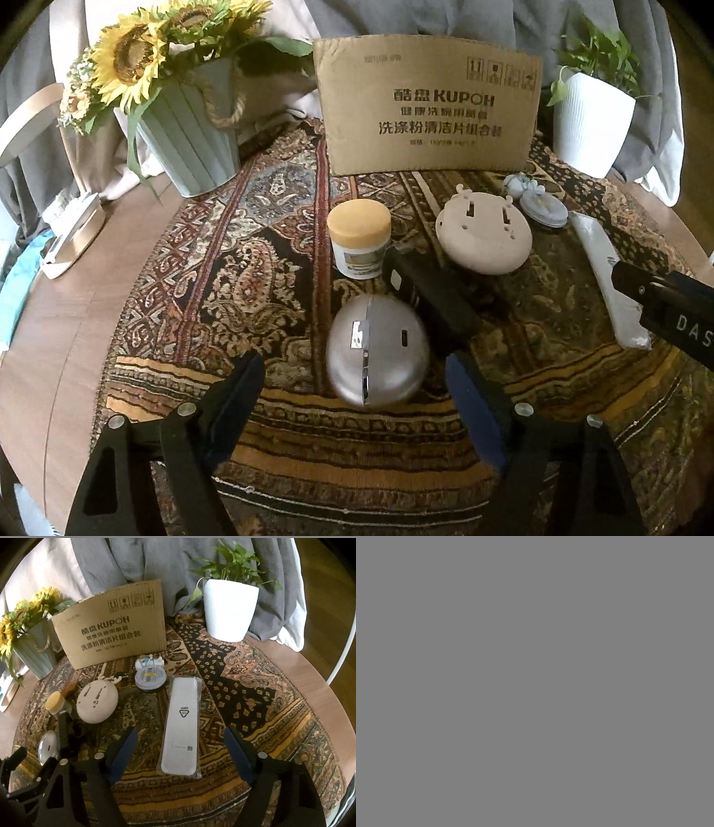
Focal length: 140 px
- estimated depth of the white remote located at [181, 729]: 5.9 inches
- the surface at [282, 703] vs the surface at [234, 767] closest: the surface at [234, 767]
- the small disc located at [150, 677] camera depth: 7.9 inches
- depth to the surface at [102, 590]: 12.1 inches
